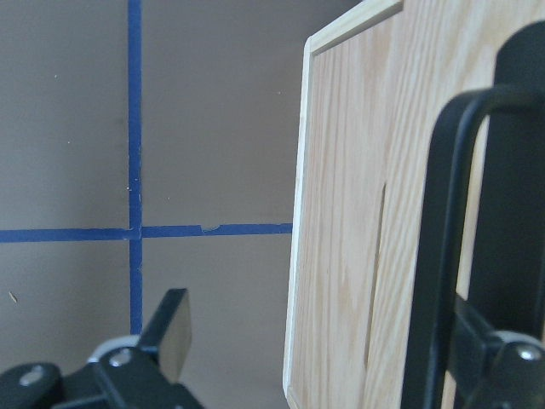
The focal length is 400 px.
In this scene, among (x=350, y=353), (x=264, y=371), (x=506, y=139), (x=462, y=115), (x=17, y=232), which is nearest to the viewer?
(x=462, y=115)

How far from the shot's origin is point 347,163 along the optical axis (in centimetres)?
26.6

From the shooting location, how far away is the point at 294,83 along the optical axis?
0.346m

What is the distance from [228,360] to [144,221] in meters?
0.152

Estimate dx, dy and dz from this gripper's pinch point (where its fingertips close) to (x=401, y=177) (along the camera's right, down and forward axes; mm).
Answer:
(52, -52, 49)

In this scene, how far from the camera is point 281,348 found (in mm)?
383

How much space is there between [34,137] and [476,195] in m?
0.300

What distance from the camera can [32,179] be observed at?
0.301 meters

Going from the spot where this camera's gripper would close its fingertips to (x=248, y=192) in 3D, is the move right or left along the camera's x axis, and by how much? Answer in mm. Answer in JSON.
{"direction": "left", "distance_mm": 39}

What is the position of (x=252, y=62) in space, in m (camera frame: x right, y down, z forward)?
(-0.023, -0.117, 0.333)

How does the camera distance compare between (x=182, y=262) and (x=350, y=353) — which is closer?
(x=350, y=353)

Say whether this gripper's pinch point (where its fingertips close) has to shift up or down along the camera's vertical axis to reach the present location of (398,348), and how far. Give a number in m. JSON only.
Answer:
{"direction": "down", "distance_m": 0.038}

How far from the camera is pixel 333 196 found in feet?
0.946

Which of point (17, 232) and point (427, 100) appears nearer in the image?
point (427, 100)

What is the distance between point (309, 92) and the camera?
33.4cm

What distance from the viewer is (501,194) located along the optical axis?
0.140 m

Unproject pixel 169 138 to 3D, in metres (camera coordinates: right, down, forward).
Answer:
(-0.089, -0.053, 0.324)

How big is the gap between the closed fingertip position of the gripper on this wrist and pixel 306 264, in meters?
0.178

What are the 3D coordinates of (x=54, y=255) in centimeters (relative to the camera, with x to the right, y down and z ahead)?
(-17.8, 4.1, 31.3)

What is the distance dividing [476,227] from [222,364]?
0.290 meters

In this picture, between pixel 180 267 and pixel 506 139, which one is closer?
pixel 506 139

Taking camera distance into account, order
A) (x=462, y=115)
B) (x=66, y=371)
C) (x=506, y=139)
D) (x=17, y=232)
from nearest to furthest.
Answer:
(x=462, y=115) < (x=506, y=139) < (x=17, y=232) < (x=66, y=371)

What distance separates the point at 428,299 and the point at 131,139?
0.265 meters

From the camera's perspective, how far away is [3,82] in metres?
0.286

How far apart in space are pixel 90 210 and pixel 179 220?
2.71 inches

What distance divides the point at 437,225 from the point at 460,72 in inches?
3.24

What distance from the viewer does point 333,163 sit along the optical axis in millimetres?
289
